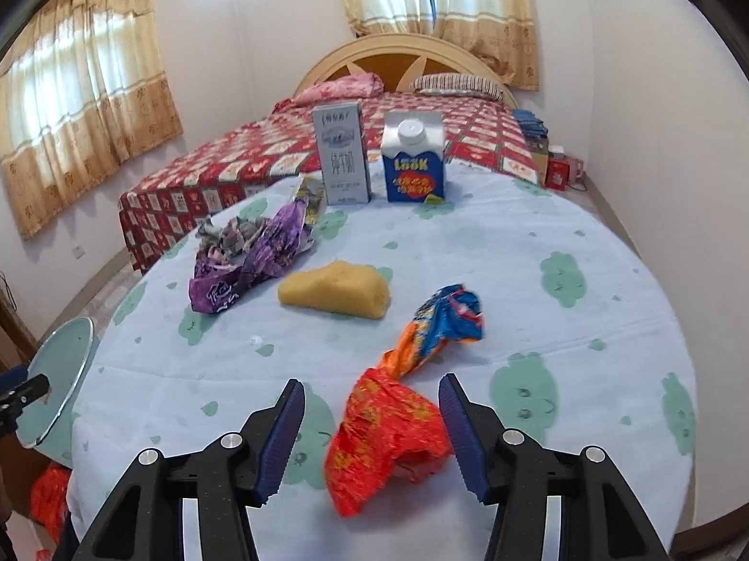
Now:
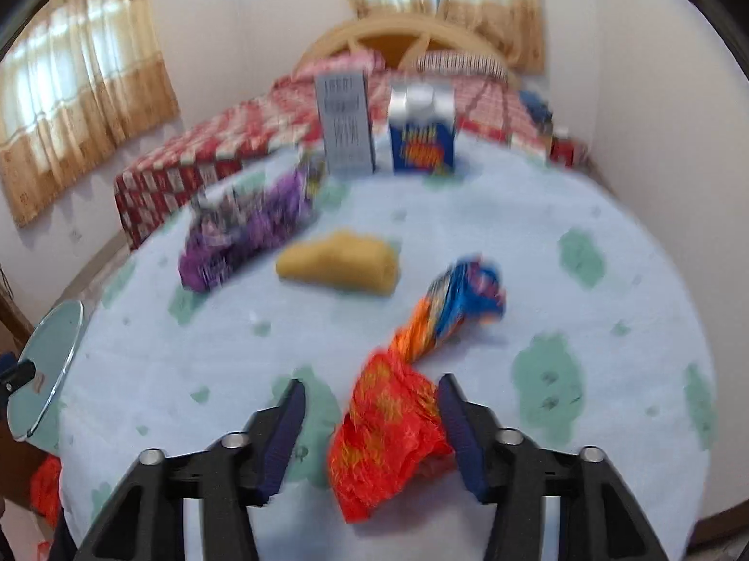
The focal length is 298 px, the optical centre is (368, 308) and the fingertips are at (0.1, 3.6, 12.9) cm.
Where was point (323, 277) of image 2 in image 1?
[320, 304]
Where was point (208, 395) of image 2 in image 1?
[216, 408]
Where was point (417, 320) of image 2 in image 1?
[404, 340]
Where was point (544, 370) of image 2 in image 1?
[520, 384]
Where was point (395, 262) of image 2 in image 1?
[385, 291]
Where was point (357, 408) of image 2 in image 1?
[350, 418]
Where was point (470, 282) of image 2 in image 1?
[454, 305]
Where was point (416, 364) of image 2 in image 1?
[403, 380]
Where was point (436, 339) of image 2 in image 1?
[421, 357]
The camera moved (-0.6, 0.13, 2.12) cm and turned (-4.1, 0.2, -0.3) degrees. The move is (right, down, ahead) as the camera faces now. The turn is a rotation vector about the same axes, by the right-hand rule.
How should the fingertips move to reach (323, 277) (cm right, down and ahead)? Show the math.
In image 1: (320, 304)
Lens distortion: small
Without the rotation = (320, 304) rotated by (4.1, -0.2, 0.3) degrees = (319, 282)
Disparity in y = 282 - 277 = 5 px, too small to triangulate
Depth by eye ≈ 20.2 cm
Right of the camera = (x - centre x) · depth / focal length = (323 - 368) · 20.2 / 298 = -3.1 cm
Down from the camera = (y - centre y) · depth / focal length = (277 - 308) · 20.2 / 298 = -2.1 cm
Offset = (right, down, depth) - fingertips = (-3.1, -2.1, 20.2) - (0.1, 3.6, 12.9) = (-3.2, -5.7, 7.3) cm
Between the fingers? no
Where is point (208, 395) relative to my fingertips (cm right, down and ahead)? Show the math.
In image 1: (216, 408)
Lens distortion: too large to triangulate
Depth by eye ≈ 15.9 cm
Right of the camera ≈ -9.9 cm
Down from the camera ≈ 5.4 cm
Offset = (right, down, depth) - fingertips = (-9.9, 5.4, 15.9) - (0.1, 3.6, 12.9) = (-10.0, 1.8, 3.0) cm
Between the fingers? no
